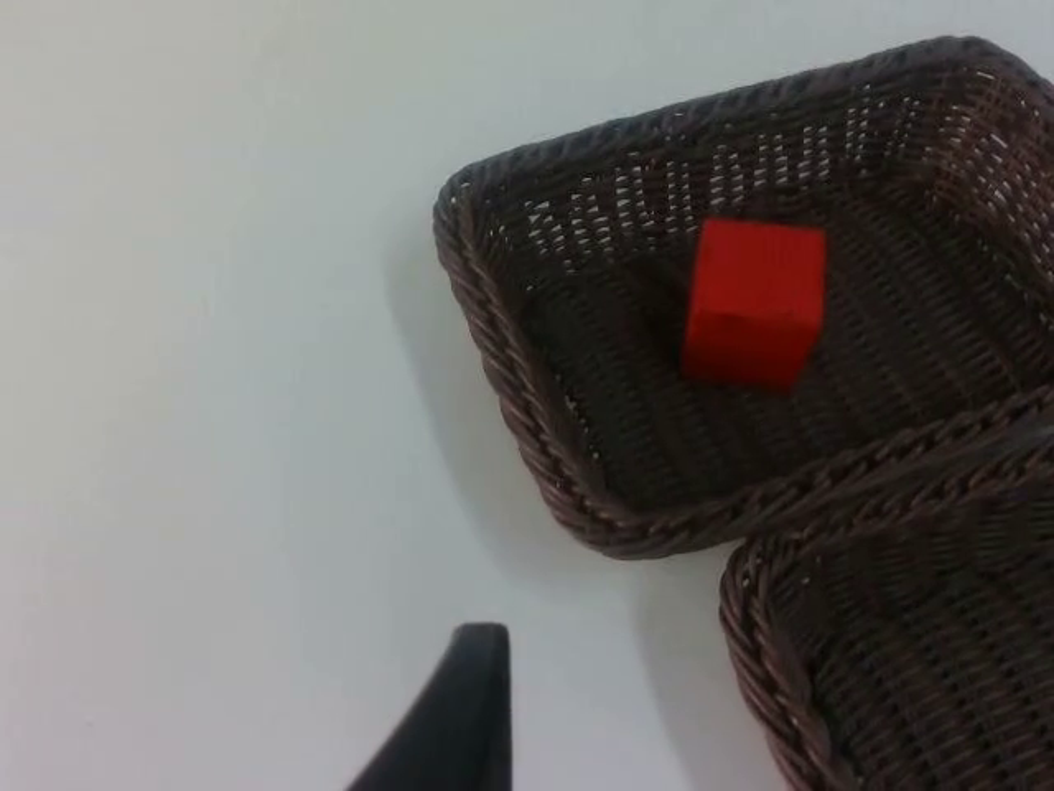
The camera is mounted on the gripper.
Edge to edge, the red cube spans 5.1 centimeters.
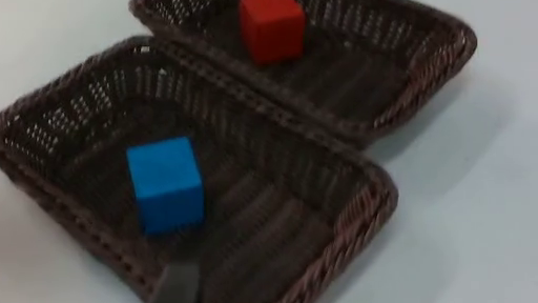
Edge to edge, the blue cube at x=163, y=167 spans 4.9 centimeters.
